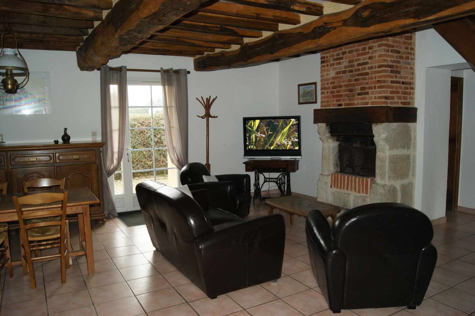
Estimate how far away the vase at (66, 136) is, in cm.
531.4
